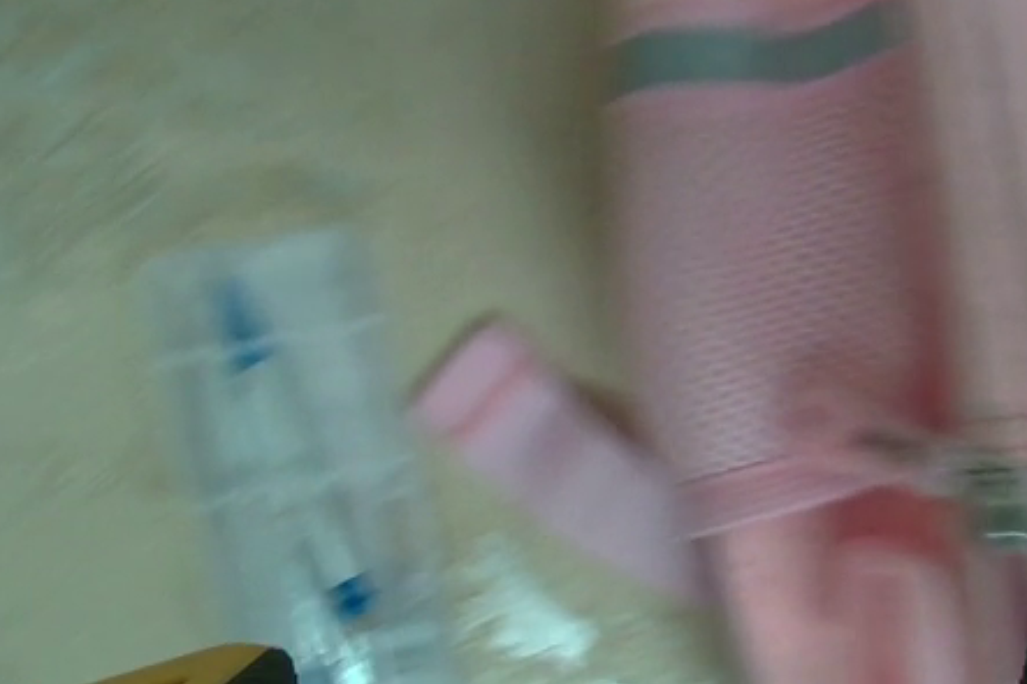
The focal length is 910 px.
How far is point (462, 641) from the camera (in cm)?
19.2
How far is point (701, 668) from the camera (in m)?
0.208
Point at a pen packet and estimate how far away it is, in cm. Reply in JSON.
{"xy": [309, 562], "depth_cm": 18.2}
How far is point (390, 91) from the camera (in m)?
0.180
